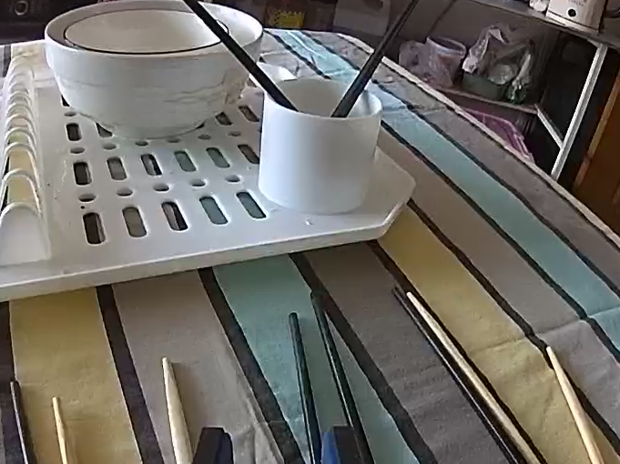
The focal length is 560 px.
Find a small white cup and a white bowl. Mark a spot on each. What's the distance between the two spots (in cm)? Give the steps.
Small white cup: at (316, 161), depth ≈ 29.7 cm
White bowl: at (139, 66), depth ≈ 30.5 cm
Difference across the image ≈ 12.1 cm
Depth difference = 30.5 - 29.7 = 0.8 cm
Straight-line distance = √(difference across the image² + depth difference²) = √(12.1² + 0.8²) = 12.1 cm
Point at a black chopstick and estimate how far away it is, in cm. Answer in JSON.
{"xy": [266, 83], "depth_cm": 29.6}
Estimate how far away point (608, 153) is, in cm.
141.7
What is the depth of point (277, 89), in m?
0.300
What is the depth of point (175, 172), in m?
0.344
